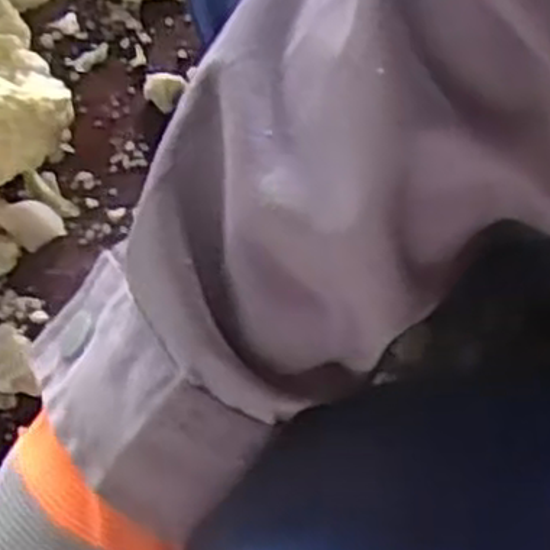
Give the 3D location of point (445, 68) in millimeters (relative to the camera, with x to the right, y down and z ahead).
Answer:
(44, -53, 269)

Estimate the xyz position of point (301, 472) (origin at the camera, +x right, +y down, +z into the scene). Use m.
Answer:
(0.008, 0.060, 0.316)

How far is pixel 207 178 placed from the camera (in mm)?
293

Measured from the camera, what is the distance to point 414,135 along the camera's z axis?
0.265 metres

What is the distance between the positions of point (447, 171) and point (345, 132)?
0.100ft

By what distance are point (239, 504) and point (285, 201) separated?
9.5cm

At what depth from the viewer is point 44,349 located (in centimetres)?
34.9

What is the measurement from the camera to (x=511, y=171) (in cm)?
28.2

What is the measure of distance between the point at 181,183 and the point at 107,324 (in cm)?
5.7

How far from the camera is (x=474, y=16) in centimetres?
26.4

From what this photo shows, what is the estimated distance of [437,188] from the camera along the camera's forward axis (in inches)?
11.20

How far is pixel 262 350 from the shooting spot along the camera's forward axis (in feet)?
1.005

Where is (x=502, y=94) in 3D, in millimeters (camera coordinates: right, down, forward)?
(60, -47, 275)

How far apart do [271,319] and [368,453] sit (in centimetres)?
5.5

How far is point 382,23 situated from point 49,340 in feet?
0.512

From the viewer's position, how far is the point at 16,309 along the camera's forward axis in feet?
1.427

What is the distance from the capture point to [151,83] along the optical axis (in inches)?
18.07
